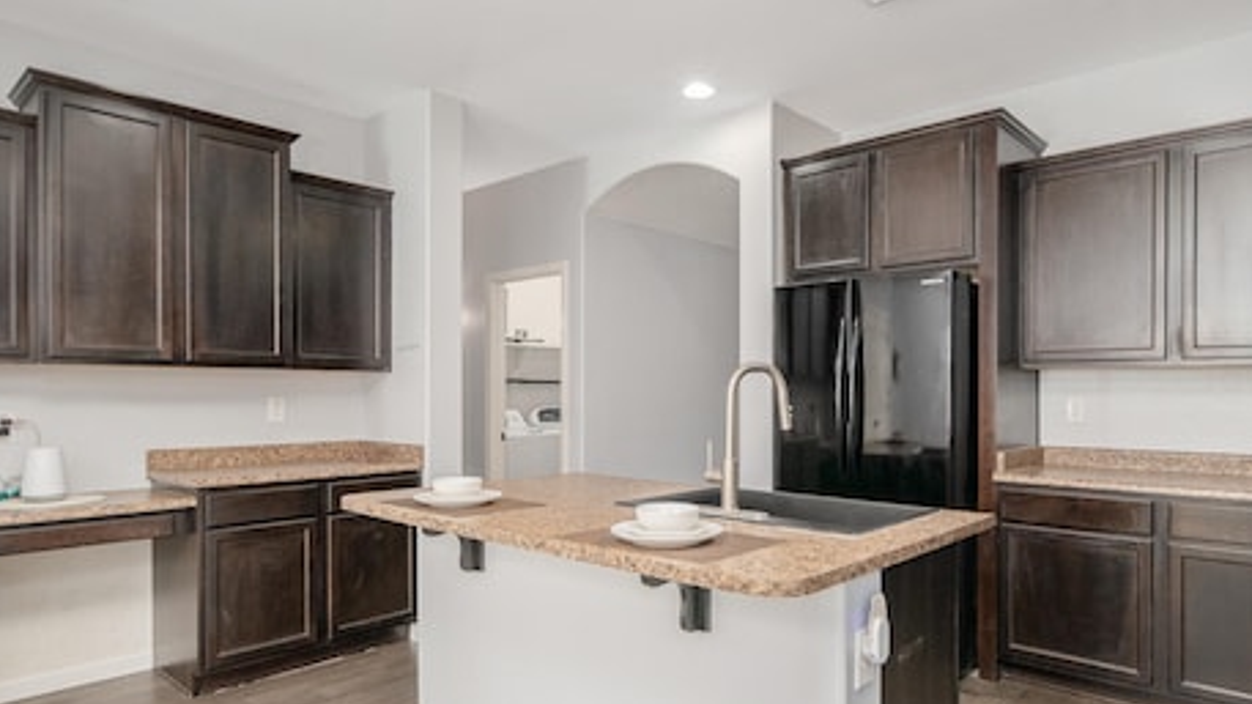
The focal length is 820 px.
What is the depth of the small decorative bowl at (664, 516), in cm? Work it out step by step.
Edges: (633, 516), (701, 516)
Physical span: about 14.4 cm
Span in the image = 701 - 633 = 68 px
Distance from the camera = focal length * physical span / span in the image = 820 * 14.4 / 68 = 173.6 cm
